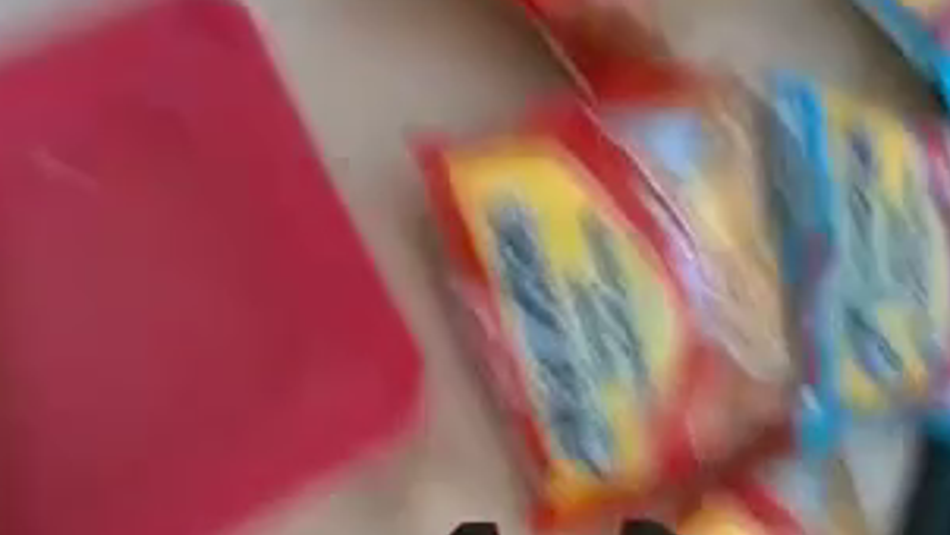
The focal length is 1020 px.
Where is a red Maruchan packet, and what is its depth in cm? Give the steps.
Pixel: (599, 209)
Edge pixels: (580, 102), (677, 490)
Apparent span = √((677 - 580)² + (490 - 102)²) = 400 px
Real span ≈ 13.0 cm
Distance = focal length × real span / apparent span = 1020 × 13.0 / 400 = 33.1 cm
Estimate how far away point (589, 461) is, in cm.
32.5
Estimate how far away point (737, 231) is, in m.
0.333
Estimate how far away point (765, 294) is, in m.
0.344
